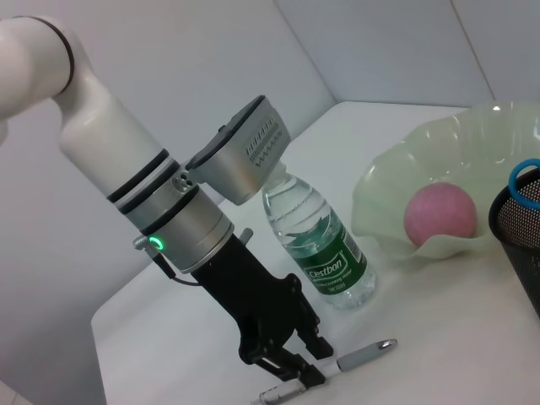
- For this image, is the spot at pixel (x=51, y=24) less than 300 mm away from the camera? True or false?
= false
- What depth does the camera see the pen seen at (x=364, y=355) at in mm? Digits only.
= 442
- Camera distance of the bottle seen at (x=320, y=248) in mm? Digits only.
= 467
